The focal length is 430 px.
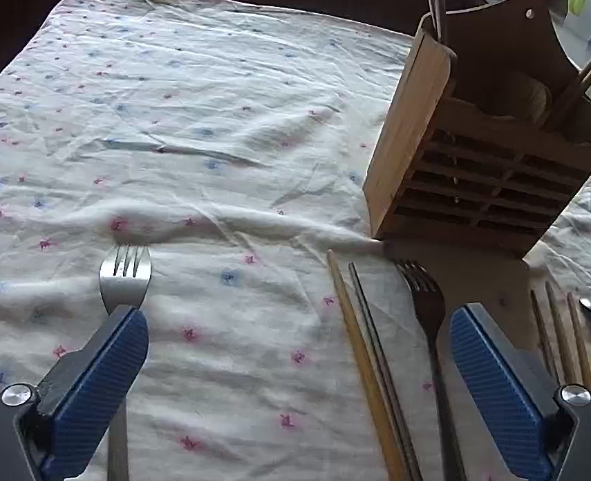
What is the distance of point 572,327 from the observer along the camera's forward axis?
279mm

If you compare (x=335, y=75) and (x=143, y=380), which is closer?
(x=143, y=380)

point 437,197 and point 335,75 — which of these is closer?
point 437,197

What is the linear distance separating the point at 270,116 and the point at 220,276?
173 mm

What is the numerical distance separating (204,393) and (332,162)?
209 millimetres

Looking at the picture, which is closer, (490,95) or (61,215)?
(61,215)

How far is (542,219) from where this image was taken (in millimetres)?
285

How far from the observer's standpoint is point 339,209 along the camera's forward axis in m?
0.30

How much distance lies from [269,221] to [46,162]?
165mm

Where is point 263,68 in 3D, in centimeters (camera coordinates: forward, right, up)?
(41.5, -3.3, 17.6)

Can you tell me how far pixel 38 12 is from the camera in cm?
107.0

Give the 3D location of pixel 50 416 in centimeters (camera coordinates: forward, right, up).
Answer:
(6.8, -4.7, -3.5)

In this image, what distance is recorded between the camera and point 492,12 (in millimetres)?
227

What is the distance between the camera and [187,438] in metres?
0.18

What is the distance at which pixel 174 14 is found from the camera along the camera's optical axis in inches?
17.99

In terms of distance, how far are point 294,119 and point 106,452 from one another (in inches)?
11.55

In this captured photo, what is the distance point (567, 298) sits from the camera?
29.7cm

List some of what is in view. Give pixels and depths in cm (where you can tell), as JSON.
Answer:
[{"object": "silver fork", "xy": [123, 403]}, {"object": "cloth-covered table", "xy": [178, 126], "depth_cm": 32.2}, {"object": "dark fork", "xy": [437, 375], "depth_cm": 23.2}, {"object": "wooden utensil holder", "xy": [482, 153], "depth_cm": 23.8}]
